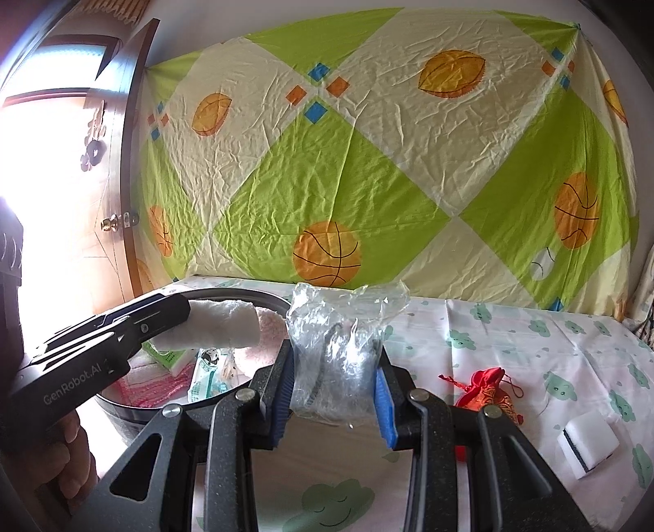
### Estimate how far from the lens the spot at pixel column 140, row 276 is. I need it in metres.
0.754 metres

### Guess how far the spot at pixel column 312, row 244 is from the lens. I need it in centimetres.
50.8 centimetres

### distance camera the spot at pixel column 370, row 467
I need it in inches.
6.0 inches

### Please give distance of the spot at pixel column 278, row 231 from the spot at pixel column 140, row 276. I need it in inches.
25.9 inches

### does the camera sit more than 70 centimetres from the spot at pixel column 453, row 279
no

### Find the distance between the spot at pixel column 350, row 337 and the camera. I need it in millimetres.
105 millimetres

